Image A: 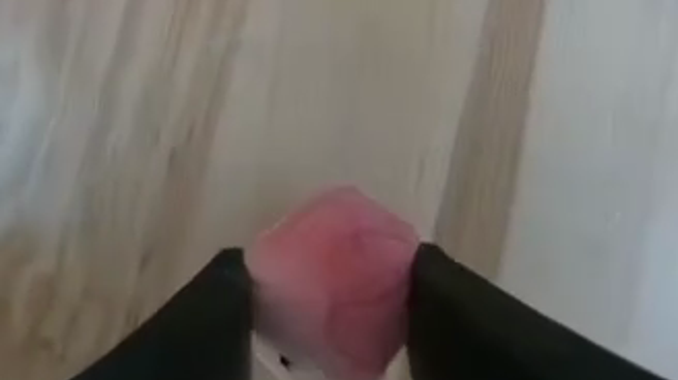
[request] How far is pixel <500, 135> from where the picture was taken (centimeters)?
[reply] 13.1 centimetres.
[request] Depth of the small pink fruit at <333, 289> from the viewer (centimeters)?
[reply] 9.9 centimetres.
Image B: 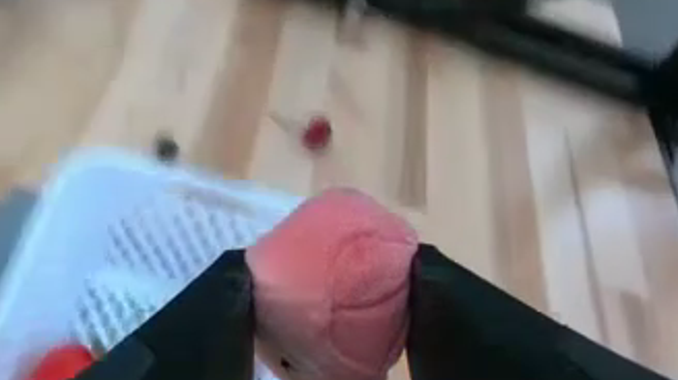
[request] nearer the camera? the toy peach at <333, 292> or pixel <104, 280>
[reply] The toy peach at <333, 292>.
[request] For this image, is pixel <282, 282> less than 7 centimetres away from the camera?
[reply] No.
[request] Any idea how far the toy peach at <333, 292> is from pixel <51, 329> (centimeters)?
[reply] 27.2 centimetres.
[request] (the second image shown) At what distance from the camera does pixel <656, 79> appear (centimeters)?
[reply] 66.3 centimetres.
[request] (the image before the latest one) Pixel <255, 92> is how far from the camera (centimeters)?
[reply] 12.0 centimetres.
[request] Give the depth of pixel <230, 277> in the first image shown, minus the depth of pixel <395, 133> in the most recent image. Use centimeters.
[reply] -43.8 centimetres.
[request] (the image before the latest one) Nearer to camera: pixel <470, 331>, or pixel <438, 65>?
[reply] Pixel <470, 331>.
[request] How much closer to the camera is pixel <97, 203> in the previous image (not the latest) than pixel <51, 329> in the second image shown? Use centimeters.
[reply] 20.8 centimetres.
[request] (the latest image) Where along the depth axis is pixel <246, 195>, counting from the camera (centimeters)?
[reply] 32.7 centimetres.
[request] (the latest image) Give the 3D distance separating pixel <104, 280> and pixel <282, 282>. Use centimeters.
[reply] 28.9 centimetres.
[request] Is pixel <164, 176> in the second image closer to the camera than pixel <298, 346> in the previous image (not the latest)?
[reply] No.
